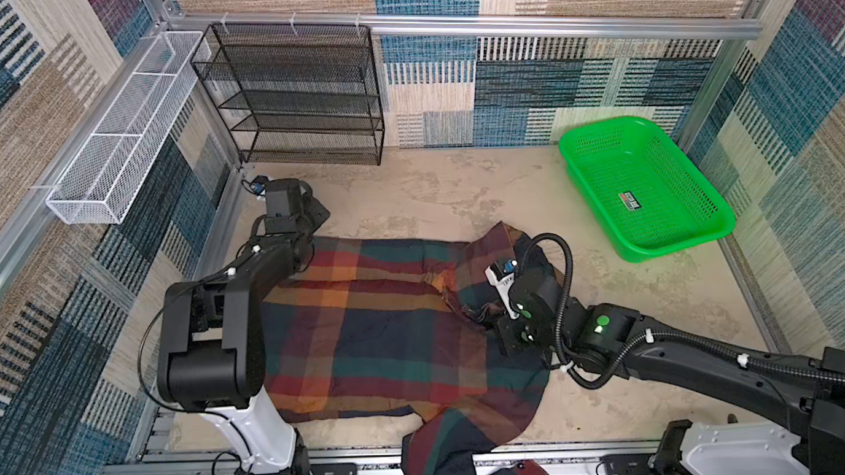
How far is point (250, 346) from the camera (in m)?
0.493
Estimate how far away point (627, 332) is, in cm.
56.5
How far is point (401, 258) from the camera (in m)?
0.992
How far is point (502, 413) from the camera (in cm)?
79.0
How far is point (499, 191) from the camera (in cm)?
115.6
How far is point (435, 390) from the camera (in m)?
0.837
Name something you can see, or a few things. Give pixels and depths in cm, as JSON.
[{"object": "green plastic basket", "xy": [647, 201], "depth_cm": 111.6}, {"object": "black wire mesh shelf", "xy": [323, 104], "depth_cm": 116.1}]
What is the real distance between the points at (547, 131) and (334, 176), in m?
0.572
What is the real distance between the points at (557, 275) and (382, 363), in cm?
39.2
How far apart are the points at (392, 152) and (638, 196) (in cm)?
63.1
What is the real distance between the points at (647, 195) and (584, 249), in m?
0.233
